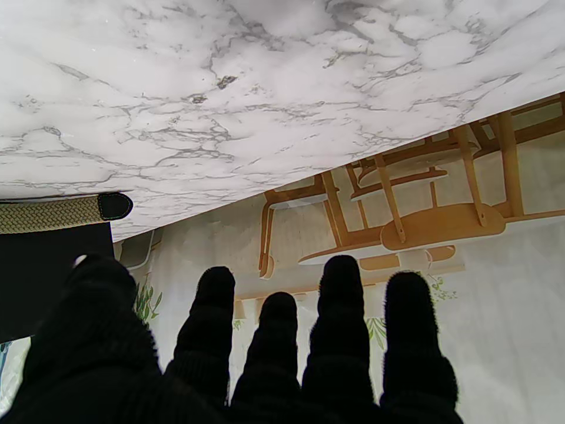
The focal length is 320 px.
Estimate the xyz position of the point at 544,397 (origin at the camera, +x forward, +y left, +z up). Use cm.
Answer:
(45.0, -35.9, -25.4)

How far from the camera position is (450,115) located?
1.090 ft

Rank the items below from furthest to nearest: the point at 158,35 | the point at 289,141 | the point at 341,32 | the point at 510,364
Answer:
the point at 510,364 > the point at 289,141 > the point at 341,32 > the point at 158,35

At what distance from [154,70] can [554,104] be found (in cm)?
58.2

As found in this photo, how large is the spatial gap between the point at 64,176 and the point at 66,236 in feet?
0.409

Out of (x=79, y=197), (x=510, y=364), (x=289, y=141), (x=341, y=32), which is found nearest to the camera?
(x=341, y=32)

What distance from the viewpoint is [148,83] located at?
0.180 metres

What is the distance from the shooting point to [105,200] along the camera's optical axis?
1.182ft

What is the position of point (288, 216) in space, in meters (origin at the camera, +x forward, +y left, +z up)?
(0.650, -0.011, -0.010)

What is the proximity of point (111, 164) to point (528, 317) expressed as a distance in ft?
1.883

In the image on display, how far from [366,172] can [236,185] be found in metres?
0.262

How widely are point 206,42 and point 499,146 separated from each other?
0.522 meters

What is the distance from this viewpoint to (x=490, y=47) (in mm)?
219

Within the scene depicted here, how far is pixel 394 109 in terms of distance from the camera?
0.291 metres

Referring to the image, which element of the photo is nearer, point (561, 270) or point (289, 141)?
point (289, 141)

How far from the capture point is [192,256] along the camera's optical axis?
73.5 centimetres

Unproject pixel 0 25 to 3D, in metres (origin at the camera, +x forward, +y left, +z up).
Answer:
(0.121, 0.111, 0.074)

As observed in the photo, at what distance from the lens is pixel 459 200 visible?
535 millimetres

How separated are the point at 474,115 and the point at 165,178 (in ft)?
1.095

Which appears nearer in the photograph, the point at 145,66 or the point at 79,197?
the point at 145,66

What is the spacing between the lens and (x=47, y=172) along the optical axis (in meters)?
0.272

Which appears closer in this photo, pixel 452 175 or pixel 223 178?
pixel 223 178

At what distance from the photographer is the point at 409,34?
0.187 m
